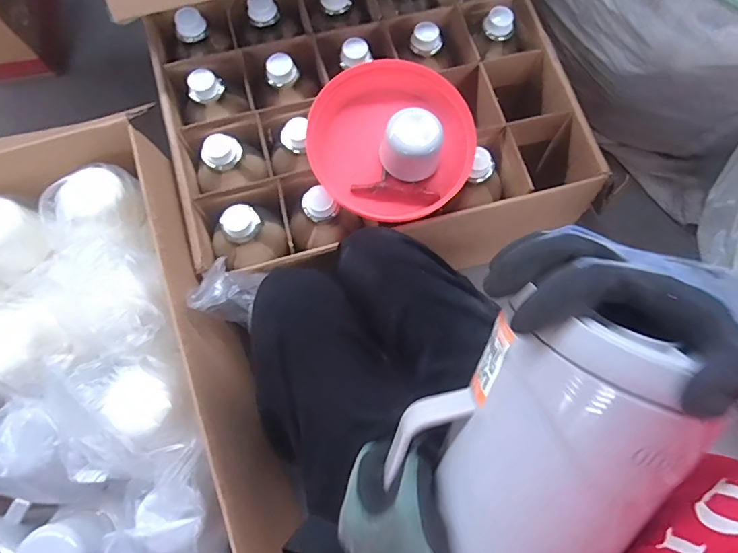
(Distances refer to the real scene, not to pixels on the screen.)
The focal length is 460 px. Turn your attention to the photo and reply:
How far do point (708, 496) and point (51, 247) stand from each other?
0.746 m

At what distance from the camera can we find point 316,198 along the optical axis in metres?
0.660

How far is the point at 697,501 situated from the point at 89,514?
25.44 inches

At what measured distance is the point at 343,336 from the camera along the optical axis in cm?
43.8

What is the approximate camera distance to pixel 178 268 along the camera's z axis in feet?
2.009

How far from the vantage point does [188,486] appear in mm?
528

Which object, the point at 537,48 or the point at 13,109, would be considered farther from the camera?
the point at 13,109

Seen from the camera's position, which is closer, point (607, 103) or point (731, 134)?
point (731, 134)

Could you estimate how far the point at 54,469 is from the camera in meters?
0.542

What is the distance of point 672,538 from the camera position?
0.815 feet

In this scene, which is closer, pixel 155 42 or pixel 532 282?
pixel 532 282

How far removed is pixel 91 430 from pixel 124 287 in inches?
6.07

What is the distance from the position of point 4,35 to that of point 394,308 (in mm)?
981

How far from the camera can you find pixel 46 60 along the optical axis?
1004 millimetres

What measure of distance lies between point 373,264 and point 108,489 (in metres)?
0.484

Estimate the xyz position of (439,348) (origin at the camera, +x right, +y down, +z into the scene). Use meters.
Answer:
(0.069, 0.070, 0.445)

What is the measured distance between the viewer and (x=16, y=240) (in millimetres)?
637

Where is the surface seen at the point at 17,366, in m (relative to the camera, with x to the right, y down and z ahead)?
(-0.411, 0.105, 0.563)

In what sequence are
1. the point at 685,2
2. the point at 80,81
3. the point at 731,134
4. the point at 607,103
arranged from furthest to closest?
the point at 80,81, the point at 607,103, the point at 731,134, the point at 685,2

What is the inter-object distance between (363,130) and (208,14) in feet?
1.121

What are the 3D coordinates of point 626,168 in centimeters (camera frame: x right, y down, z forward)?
(54.1, -22.6, 94.8)

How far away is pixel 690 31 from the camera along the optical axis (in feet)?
1.937

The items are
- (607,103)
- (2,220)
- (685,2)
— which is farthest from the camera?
(607,103)
